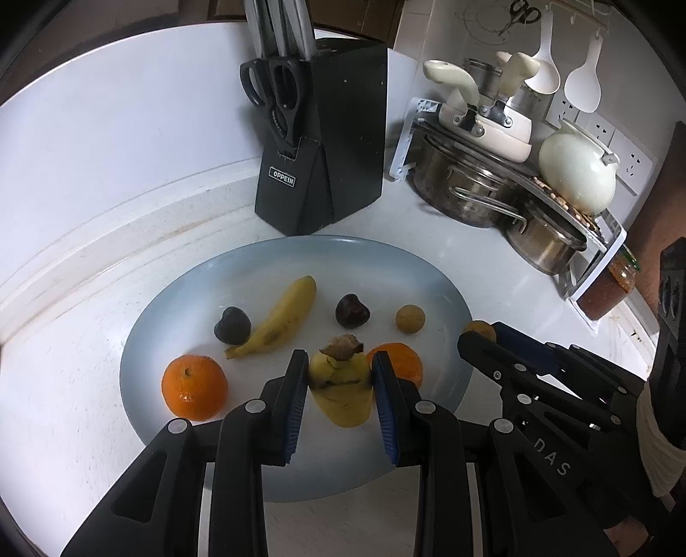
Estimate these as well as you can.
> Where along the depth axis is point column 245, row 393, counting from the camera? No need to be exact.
17 centimetres.
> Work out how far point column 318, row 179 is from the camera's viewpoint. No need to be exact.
25 centimetres.
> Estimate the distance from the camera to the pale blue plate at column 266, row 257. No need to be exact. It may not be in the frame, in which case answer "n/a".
25 centimetres.
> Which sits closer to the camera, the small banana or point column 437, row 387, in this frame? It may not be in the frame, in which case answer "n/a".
The small banana.
